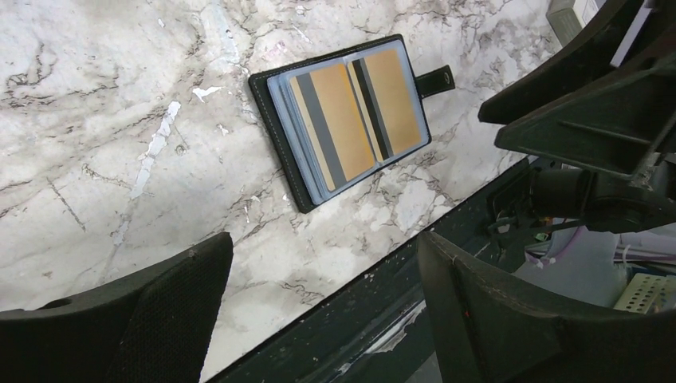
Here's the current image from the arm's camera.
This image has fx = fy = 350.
Straight-line check: does the card holder at (339, 104) lie more than 0.21 metres from the fingertips? Write 1 for yes and 0 for no. Answer: 0
Is the tan credit card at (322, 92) off the gripper's direction of travel by a distance greater than 0.01 metres? Write 1 for yes and 0 for no. Answer: 1
